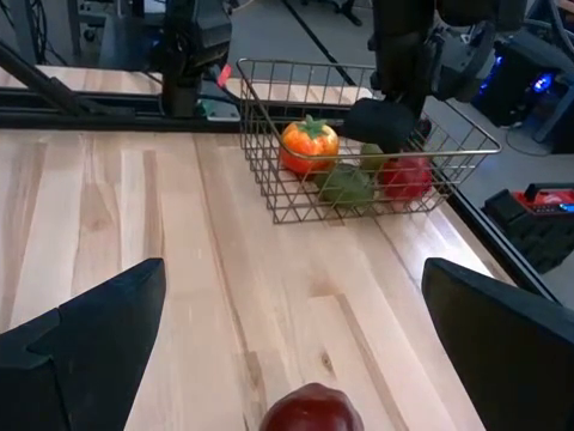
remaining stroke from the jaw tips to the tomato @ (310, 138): 414 millimetres.
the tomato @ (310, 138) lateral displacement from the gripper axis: Right: 43 millimetres.
